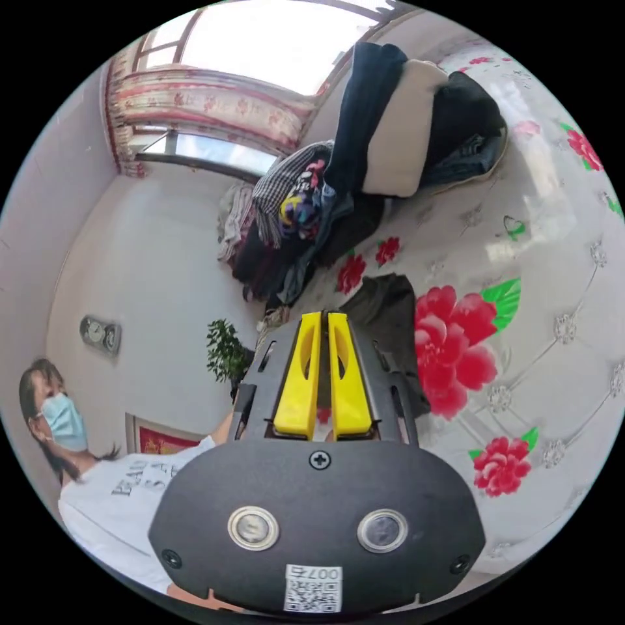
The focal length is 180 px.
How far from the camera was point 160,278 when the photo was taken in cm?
169.1

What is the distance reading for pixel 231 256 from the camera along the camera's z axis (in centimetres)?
189.6

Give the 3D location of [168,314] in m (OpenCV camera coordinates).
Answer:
(-1.582, -0.033, 1.689)

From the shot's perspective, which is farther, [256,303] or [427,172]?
[256,303]

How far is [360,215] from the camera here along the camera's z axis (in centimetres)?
60.2

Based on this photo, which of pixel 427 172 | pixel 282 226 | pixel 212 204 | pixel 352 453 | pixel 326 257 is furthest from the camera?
pixel 212 204

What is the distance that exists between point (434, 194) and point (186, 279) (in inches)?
91.18

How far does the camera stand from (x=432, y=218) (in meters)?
0.386

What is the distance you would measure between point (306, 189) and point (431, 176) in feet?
1.374

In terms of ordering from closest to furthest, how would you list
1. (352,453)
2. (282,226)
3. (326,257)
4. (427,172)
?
(352,453), (427,172), (282,226), (326,257)

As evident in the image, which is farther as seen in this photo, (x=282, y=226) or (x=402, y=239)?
(x=282, y=226)

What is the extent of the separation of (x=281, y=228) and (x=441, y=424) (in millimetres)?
760

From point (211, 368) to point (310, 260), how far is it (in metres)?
1.193

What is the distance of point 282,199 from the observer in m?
0.592

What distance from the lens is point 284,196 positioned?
0.593 m

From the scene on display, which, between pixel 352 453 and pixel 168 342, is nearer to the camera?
pixel 352 453

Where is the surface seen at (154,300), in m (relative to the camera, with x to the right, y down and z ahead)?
(-1.778, -0.197, 1.635)

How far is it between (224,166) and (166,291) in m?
1.545

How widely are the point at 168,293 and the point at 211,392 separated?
4.024ft

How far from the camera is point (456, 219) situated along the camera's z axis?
0.317 m

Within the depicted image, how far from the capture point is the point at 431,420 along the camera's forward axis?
0.270m

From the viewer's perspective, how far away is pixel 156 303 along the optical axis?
1.640m

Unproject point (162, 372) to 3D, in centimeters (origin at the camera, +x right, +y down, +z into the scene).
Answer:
(-161.4, 60.0, 155.7)
